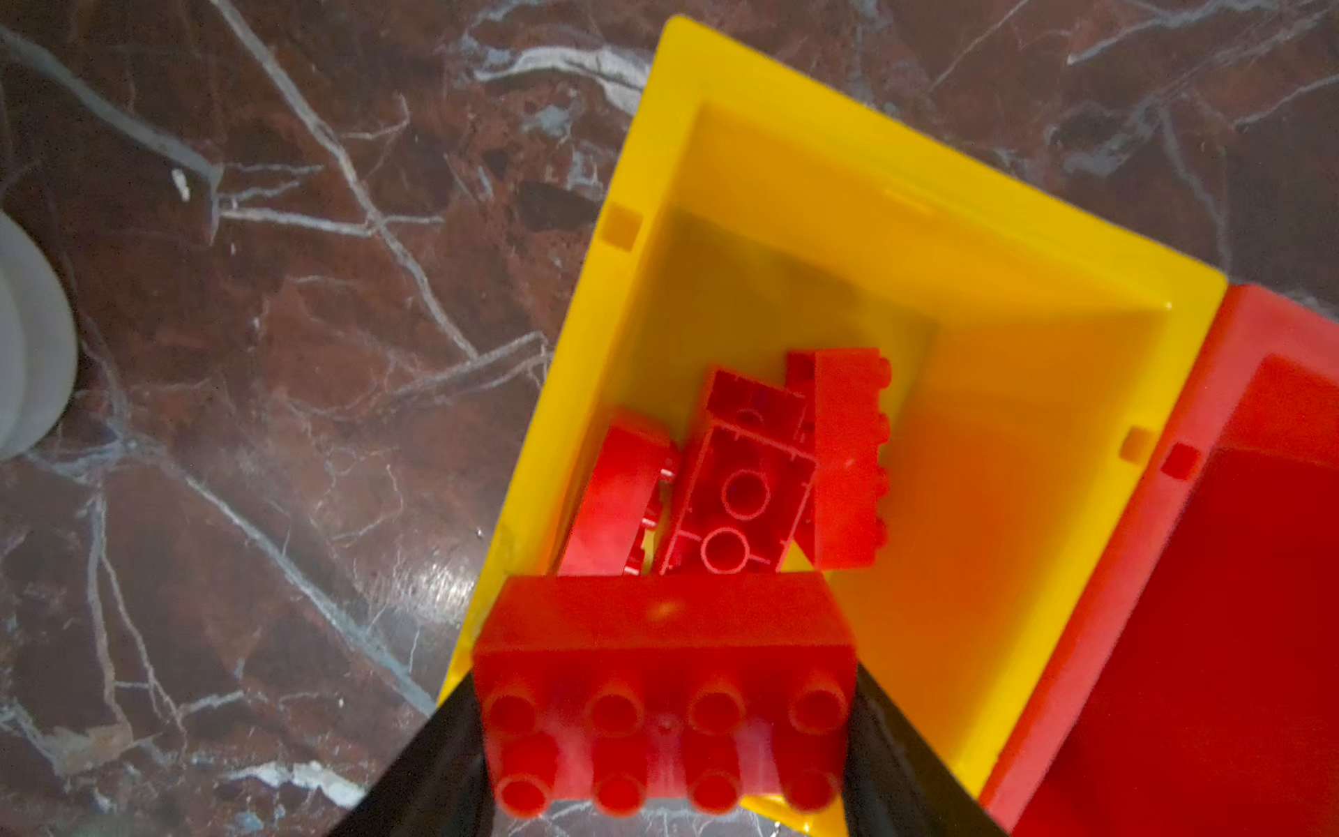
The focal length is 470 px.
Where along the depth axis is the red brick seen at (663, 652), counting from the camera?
approx. 0.072 metres

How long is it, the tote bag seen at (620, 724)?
not in the image

